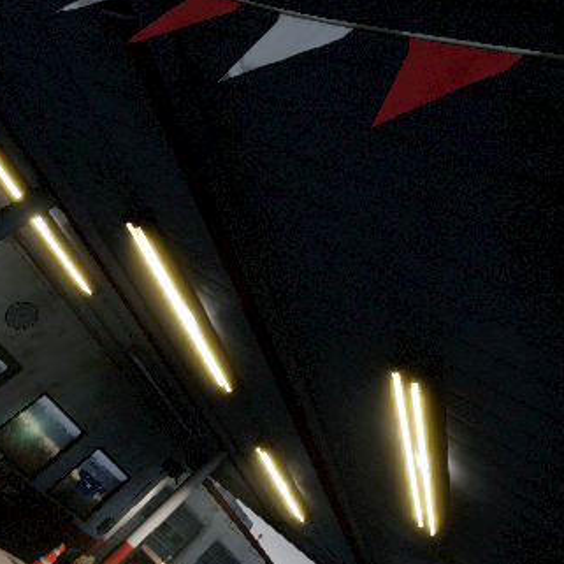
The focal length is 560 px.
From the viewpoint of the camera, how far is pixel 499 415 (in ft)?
12.3

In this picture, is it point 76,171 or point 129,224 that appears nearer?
point 129,224

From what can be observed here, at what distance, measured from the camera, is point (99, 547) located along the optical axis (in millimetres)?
16870

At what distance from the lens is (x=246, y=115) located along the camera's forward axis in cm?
389

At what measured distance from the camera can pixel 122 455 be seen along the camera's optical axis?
49.5 feet

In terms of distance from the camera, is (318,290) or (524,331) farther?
(318,290)

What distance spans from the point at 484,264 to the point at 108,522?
15.2 meters

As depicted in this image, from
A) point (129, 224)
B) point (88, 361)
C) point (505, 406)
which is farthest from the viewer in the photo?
point (88, 361)

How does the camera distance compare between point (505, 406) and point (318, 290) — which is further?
point (318, 290)

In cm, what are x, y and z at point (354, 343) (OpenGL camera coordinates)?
(63, -53, -476)

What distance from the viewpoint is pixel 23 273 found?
11.9m

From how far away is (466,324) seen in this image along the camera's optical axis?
3434 mm

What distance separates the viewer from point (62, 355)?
513 inches

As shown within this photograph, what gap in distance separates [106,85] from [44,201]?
3088 mm

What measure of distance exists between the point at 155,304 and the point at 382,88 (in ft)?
21.1

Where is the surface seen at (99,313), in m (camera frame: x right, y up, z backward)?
(-3.72, -0.75, -12.56)

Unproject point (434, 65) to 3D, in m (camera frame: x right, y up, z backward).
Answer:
(0.36, 0.49, -1.37)

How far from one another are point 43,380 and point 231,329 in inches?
301

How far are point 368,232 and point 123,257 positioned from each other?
530 cm

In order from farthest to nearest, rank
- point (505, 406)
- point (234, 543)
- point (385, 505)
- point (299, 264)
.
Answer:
1. point (234, 543)
2. point (385, 505)
3. point (299, 264)
4. point (505, 406)

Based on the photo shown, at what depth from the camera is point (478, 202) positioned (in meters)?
2.79

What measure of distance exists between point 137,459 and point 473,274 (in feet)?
46.6

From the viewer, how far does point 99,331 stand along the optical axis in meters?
13.2
